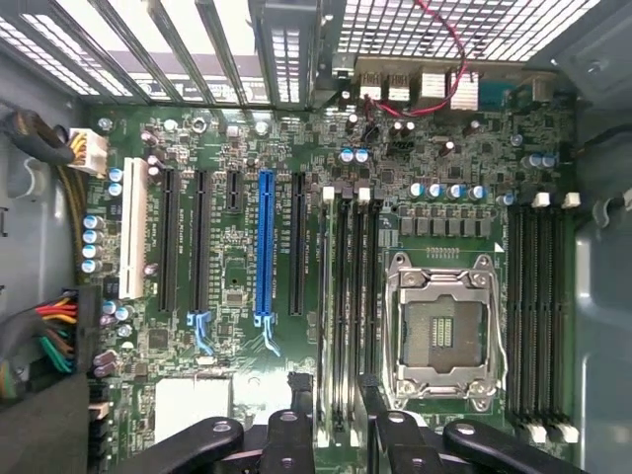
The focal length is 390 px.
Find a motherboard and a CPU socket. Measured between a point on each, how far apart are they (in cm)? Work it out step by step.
Motherboard: pixel (332, 244), depth: about 25.3 cm
CPU socket: pixel (444, 353), depth: about 25.4 cm
Difference in the image plane: about 10.3 cm
Depth difference = 25.4 - 25.3 = 0.1 cm
Total distance = sqrt(difference in the image plane^2 + depth difference^2) = sqrt(10.3^2 + 0.1^2) = 10.3 cm
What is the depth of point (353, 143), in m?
0.259
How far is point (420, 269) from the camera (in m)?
0.253
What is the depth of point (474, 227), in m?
0.254
